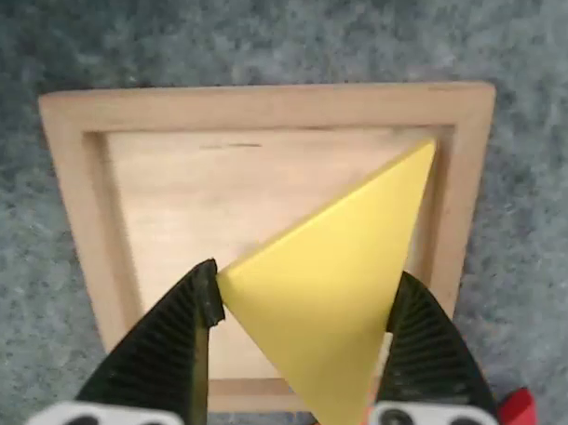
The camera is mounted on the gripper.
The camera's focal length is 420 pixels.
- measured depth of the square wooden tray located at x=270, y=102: 11.7 centimeters.
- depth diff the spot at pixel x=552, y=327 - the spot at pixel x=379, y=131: 3.5 centimeters.
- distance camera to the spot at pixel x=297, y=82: 12.3 centimeters.
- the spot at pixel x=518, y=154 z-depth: 13.1 centimeters.
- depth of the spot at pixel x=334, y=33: 11.9 centimeters.
